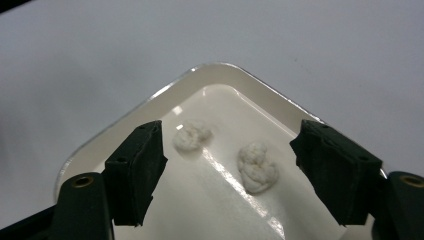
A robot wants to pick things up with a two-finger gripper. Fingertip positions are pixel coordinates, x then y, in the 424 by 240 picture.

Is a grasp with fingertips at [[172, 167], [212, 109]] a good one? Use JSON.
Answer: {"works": true}

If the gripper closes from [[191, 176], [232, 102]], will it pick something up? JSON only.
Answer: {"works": false, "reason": "slips"}

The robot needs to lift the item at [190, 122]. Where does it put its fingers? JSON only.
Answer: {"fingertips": [[170, 176], [209, 102]]}

